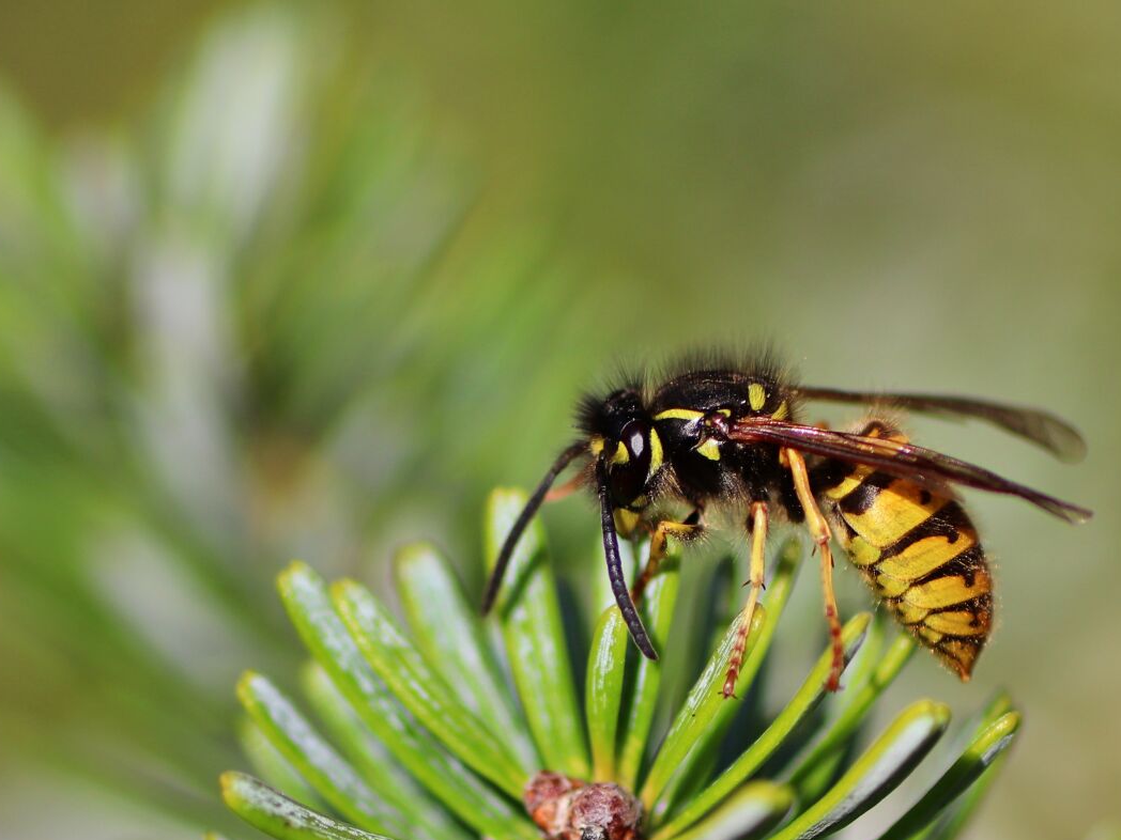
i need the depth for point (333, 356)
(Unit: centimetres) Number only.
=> 6.7
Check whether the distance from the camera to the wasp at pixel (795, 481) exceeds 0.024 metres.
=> Yep.
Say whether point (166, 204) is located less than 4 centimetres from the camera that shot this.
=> Nope.
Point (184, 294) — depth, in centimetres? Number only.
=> 6.4
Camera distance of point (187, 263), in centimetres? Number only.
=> 6.4
